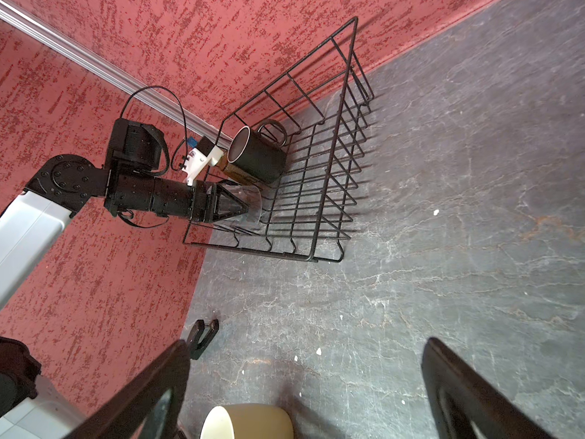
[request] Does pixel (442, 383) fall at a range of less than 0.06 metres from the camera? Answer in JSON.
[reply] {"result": false}
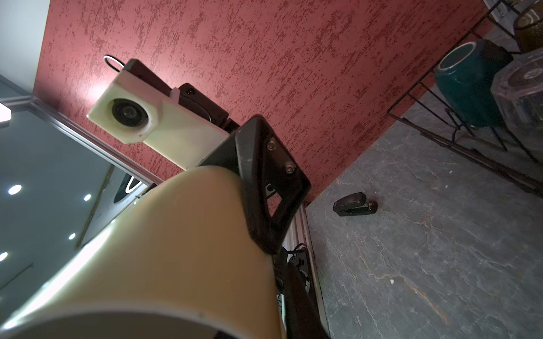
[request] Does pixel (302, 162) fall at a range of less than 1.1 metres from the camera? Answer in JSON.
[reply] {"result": true}
